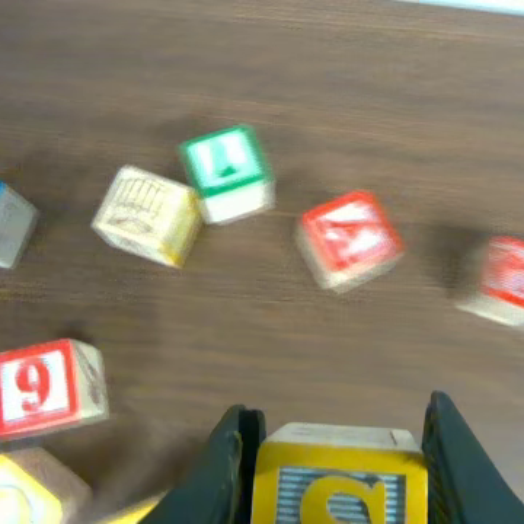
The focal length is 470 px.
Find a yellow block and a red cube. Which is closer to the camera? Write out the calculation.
Yellow block: pixel (341, 473), depth ≈ 7.8 cm
Red cube: pixel (45, 376), depth ≈ 18.0 cm
Depths: 7.8 < 18.0
Closer: yellow block
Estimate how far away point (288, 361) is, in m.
0.220
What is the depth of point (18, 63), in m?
0.251
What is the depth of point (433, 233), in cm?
24.5
